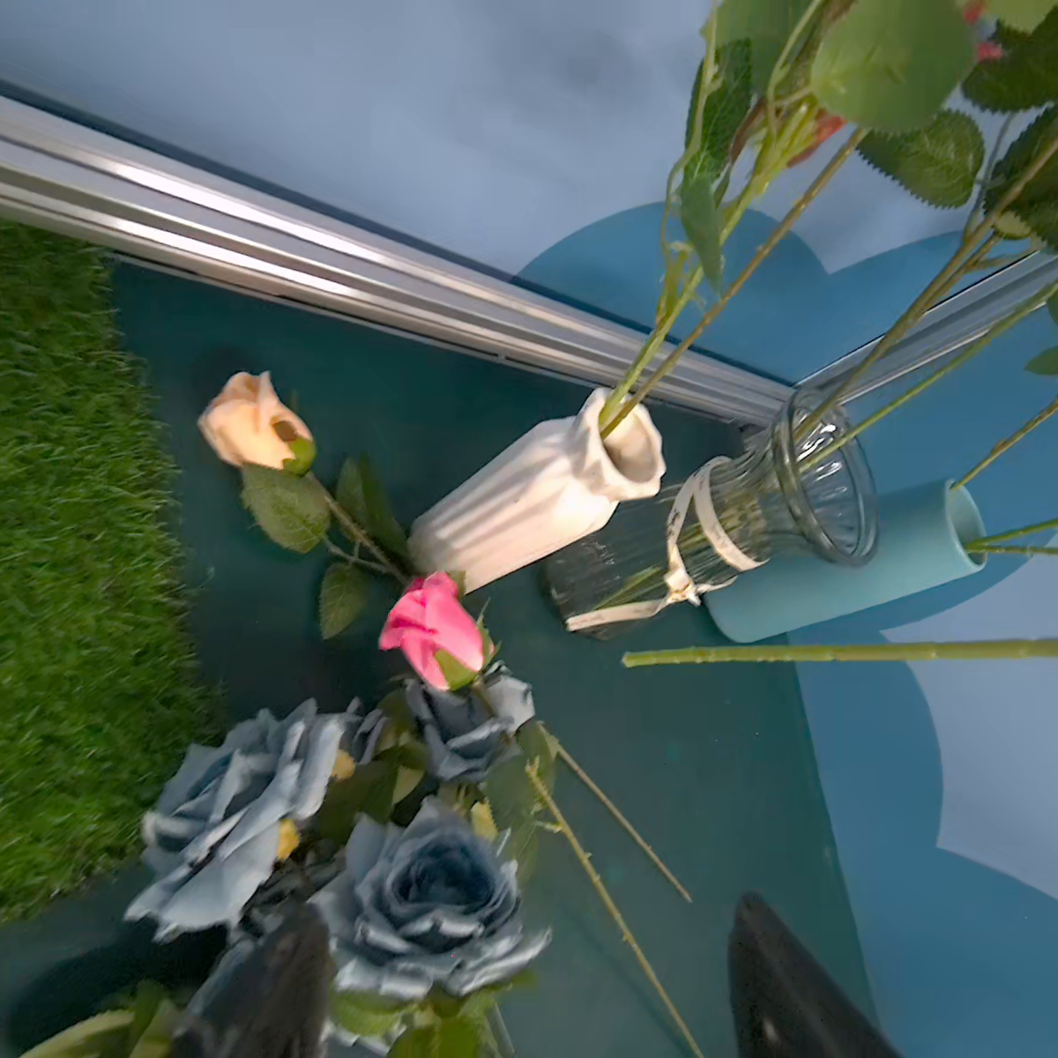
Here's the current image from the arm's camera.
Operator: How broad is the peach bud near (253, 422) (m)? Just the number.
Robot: 0.043
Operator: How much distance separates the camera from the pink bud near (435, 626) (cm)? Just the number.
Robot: 29.0
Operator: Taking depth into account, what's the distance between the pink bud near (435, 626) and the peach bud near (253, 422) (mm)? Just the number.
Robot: 138
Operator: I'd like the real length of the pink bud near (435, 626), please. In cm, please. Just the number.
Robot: 5.3
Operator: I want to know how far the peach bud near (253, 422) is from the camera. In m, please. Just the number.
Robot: 0.305
